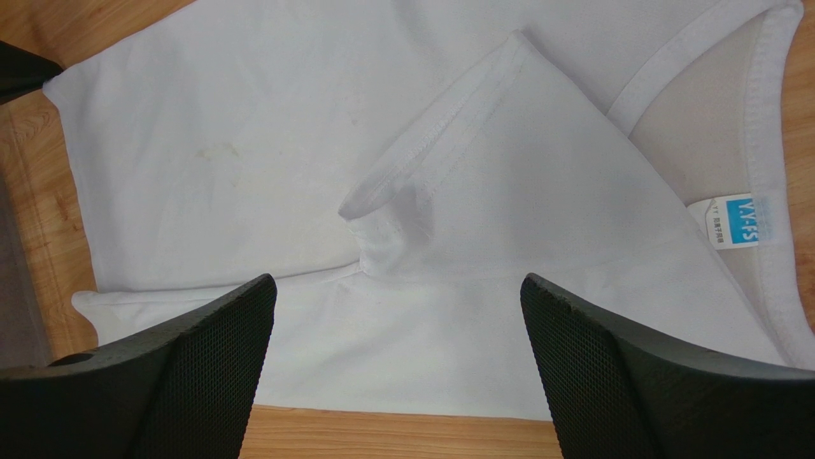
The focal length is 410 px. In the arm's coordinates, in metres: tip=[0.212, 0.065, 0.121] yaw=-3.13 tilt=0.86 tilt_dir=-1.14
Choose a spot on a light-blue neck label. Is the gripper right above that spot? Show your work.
Light-blue neck label: at (748, 220)
Going straight down, the gripper lands at: (482, 236)
Error right in the image ≈ 0.127 m
Error up in the image ≈ 0.015 m
Image right, in the arm's axes = (cos(yaw), sin(yaw)) = (cos(-3.13), sin(-3.13)) = (-1.000, -0.012)
Image up, in the arm's axes = (-sin(yaw), cos(yaw)) = (0.012, -1.000)
Move = error right · image right + error up · image up = 0.127 · (-1.000, -0.012) + 0.015 · (0.012, -1.000) = (-0.127, -0.017) m
Target = tip + move = (0.212, 0.065) + (-0.127, -0.017) = (0.085, 0.048) m
Distance to move = √((-0.127)² + (-0.017)²) = 0.128 m
Lined up (within 0.02 m)? 0.128 ≥ 0.02, so no
